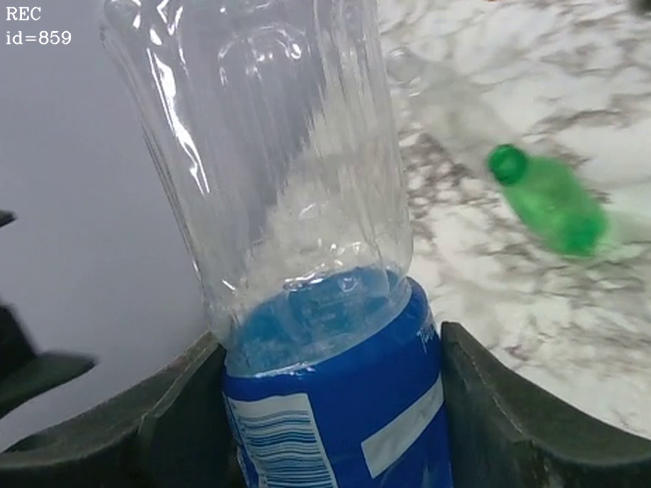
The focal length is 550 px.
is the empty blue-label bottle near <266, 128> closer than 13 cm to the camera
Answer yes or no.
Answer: yes
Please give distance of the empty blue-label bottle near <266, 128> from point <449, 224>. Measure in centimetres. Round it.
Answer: 56 cm
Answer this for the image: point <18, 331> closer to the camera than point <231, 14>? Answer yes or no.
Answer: no
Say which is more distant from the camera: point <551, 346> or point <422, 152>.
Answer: point <422, 152>
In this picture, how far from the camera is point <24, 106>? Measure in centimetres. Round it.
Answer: 74 cm
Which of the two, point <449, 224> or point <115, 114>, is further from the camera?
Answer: point <115, 114>
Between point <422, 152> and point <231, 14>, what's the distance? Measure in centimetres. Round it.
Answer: 64 cm
